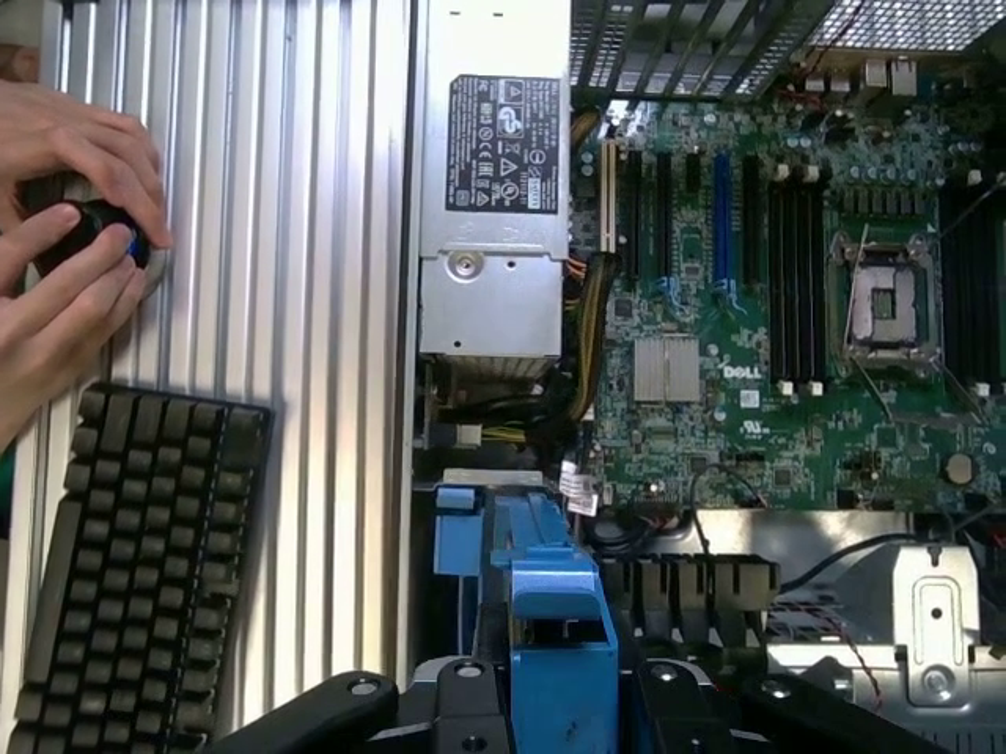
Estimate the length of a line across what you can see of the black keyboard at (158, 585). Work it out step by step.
Real span ≈ 11.6 cm
Opposite edges: (47, 563), (232, 600)
Span in pixels = sqrt((232 - 47)^2 + (600 - 563)^2) = 189 px
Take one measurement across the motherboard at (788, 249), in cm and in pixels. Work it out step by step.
Real span ≈ 28.8 cm
Opposite edges: (788, 93), (788, 508)
Span in pixels = 508 - 93 = 415 px
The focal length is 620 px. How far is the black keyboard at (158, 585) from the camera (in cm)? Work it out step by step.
Distance = focal length * real span / span in pixels = 620 * 11.6 / 189 = 38.1 cm
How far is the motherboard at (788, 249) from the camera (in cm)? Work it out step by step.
Distance = focal length * real span / span in pixels = 620 * 28.8 / 415 = 43.0 cm
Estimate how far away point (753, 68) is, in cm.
39.3
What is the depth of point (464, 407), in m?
0.341
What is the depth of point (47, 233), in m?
0.377
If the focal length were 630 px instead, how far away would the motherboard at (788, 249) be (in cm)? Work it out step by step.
Distance = focal length * real span / span in pixels = 630 * 28.8 / 415 = 43.7 cm
